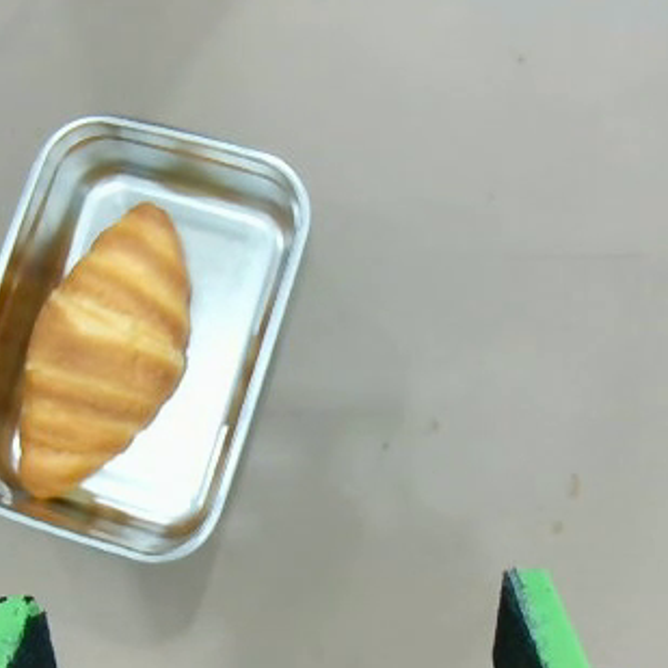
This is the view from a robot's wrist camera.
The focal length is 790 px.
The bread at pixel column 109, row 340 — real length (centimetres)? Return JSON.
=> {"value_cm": 11.9}
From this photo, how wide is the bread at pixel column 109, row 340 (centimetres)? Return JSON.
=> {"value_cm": 6.8}
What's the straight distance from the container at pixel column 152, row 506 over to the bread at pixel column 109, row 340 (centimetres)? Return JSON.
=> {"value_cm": 9.0}
